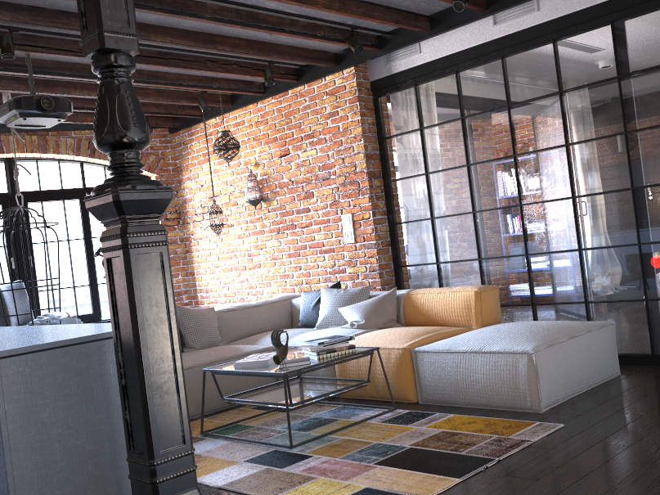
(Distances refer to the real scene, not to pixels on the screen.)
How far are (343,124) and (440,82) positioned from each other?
973 millimetres

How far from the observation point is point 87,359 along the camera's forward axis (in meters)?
2.36

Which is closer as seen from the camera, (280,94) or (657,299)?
(657,299)

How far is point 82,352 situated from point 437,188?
4048 mm

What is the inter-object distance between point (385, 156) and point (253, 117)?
1651 mm

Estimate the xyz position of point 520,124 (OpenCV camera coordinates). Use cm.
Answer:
(142, -91, 533)

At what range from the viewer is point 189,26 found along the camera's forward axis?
520 centimetres

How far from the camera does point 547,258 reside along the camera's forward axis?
17.3 ft

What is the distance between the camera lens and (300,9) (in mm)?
5097

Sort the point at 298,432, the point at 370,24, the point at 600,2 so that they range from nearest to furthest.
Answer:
the point at 298,432 < the point at 600,2 < the point at 370,24

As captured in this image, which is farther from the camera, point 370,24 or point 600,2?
point 370,24

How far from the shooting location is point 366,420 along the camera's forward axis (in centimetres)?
417

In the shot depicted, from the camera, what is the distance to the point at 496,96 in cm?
546

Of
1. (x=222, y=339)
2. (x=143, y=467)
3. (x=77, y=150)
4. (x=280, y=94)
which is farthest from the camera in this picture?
(x=77, y=150)

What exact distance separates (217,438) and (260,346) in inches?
50.5

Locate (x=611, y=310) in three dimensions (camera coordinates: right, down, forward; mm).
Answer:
(1946, 436, 4945)

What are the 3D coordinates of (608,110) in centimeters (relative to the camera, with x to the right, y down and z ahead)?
(188, -93, 484)

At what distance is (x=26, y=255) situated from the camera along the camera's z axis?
786cm

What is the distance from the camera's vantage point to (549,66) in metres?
5.13

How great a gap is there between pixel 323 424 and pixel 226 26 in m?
2.91

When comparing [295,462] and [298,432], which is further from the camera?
[298,432]

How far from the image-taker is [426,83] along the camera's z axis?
593 centimetres

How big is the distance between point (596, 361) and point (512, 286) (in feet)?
4.03
